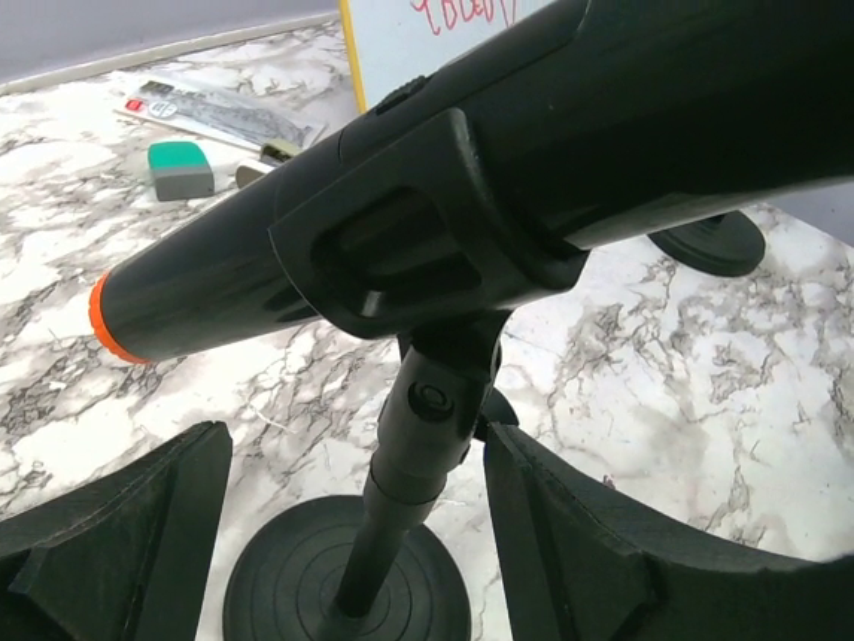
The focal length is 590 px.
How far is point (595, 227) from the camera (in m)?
0.085
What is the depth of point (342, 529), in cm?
28.3
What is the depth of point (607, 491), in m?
0.098
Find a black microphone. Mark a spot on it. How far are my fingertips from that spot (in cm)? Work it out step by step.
Where the fingertips would meet: at (355, 439), depth: about 14.9 cm
Black microphone: at (610, 120), depth: about 7.3 cm
Ahead = object depth - fingertip depth = 7.3 - 14.9 = -7.6 cm
Right of the fingertips: about 3.6 cm
Down from the fingertips: about -5.0 cm
Straight-line distance = sqrt(ahead^2 + right^2 + down^2) = sqrt((-7.6)^2 + 3.6^2 + (-5.0)^2) = 9.8 cm
